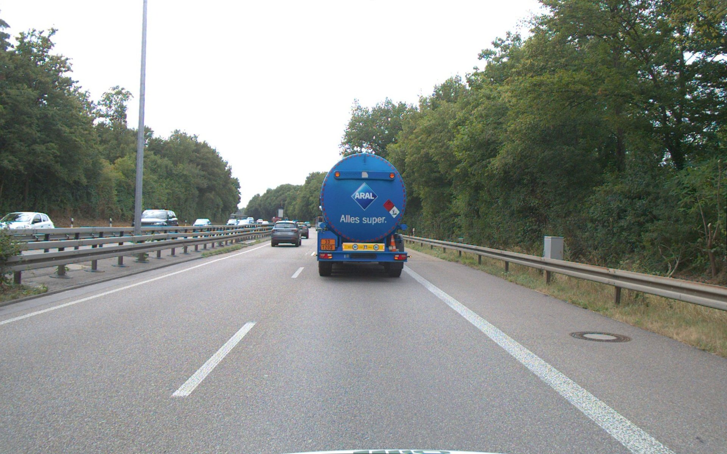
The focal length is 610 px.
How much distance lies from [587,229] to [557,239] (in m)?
2.94

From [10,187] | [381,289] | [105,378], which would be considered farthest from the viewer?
[10,187]

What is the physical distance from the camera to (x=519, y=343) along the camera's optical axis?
8.15 m

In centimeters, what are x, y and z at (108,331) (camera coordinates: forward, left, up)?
(867, 370, -146)

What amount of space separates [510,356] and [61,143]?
46.0m

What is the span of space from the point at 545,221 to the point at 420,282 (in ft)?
39.0

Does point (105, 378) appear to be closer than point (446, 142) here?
Yes

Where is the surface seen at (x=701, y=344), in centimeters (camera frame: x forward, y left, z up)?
(826, -448, -156)

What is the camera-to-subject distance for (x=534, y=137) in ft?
80.2

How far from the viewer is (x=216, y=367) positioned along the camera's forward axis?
21.4ft

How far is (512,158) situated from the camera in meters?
23.6

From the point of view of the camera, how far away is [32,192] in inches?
1932

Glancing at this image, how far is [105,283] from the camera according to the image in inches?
601

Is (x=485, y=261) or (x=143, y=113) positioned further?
(x=485, y=261)

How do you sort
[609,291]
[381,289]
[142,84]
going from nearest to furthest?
[609,291]
[381,289]
[142,84]

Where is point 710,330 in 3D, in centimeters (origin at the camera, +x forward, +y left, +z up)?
(886, -494, -147)

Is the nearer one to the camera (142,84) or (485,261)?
(142,84)

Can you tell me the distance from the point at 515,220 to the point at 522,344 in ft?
71.2

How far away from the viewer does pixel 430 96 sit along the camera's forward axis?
173 ft

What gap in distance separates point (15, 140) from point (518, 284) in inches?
1565

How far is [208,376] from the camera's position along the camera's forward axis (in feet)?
20.3

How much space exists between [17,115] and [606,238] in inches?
1722

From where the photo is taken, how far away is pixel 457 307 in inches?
465
